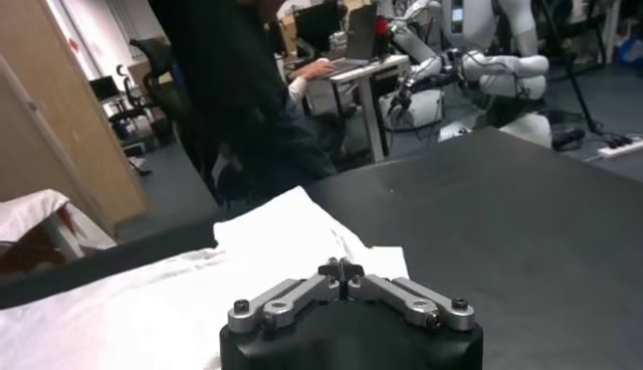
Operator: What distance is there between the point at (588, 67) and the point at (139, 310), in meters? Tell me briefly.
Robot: It comes to 3.92 meters.
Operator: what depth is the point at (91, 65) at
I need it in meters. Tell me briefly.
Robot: Approximately 5.13 meters.
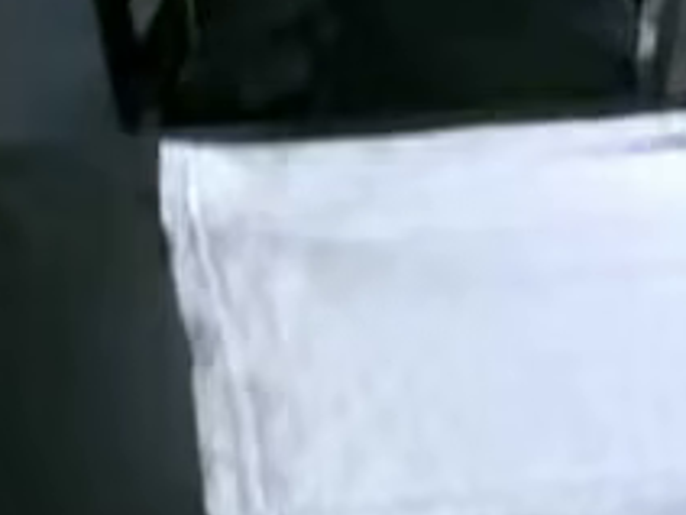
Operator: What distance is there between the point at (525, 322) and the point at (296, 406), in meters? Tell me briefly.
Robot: It comes to 0.11 meters.
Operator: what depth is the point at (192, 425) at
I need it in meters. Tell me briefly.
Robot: Approximately 0.37 meters.
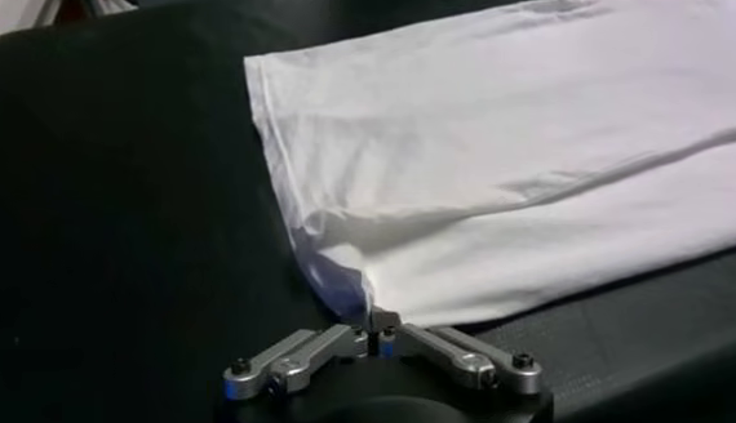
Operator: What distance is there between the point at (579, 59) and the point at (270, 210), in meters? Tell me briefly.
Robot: It comes to 0.30 meters.
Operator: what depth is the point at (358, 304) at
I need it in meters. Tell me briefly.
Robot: Approximately 0.26 meters.
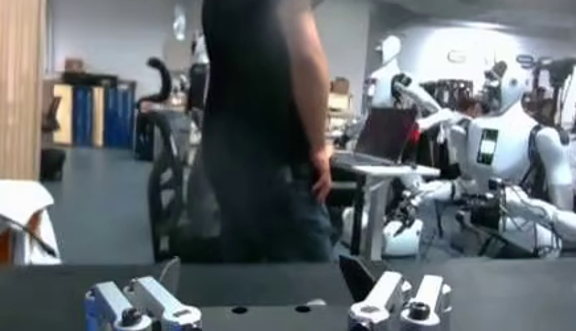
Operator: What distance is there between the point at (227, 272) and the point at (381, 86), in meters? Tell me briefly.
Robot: It comes to 2.60 meters.
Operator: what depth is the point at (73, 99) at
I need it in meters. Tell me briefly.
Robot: Approximately 5.81 meters.
